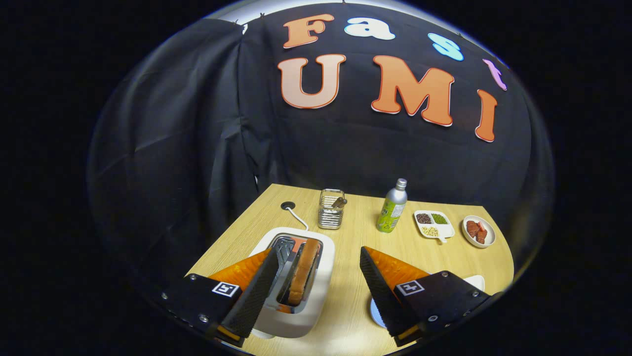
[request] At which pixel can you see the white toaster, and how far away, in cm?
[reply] x=316, y=301, 14.2 cm
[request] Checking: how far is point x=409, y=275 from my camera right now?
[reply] Around 8.1 cm.
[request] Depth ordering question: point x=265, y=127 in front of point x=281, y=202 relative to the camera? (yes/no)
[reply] no
